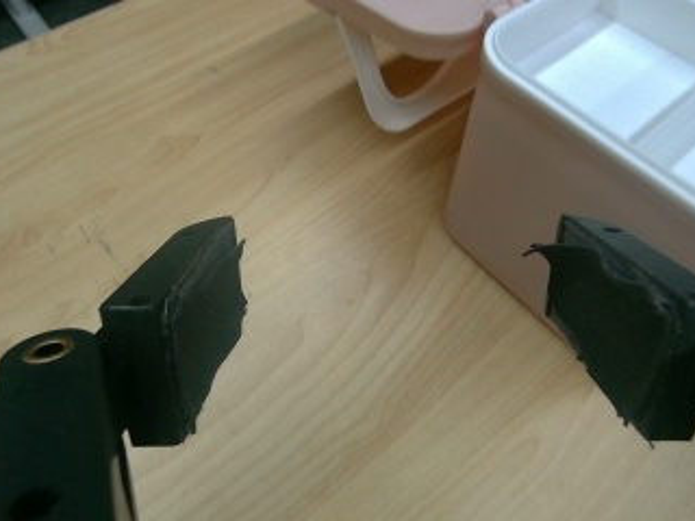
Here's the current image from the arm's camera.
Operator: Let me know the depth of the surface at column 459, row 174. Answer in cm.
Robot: Depth: 25.1 centimetres.
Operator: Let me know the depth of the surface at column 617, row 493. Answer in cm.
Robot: Depth: 22.2 centimetres.
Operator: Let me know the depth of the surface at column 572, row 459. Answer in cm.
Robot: Depth: 23.0 centimetres.
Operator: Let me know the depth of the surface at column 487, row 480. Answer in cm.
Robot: Depth: 22.5 centimetres.
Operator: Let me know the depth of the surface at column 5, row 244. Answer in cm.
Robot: Depth: 29.6 centimetres.
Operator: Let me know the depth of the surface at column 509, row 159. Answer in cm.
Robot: Depth: 20.9 centimetres.
